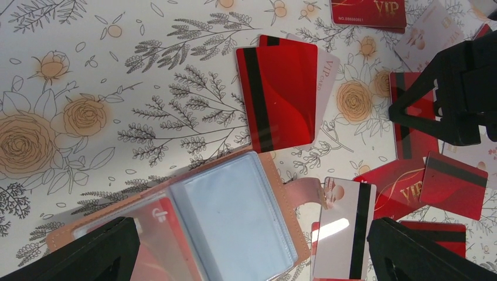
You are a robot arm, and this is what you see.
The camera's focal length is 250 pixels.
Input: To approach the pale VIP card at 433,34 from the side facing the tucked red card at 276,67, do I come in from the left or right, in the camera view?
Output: Left.
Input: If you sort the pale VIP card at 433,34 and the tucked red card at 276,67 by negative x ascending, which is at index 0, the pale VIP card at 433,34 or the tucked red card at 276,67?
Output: The pale VIP card.
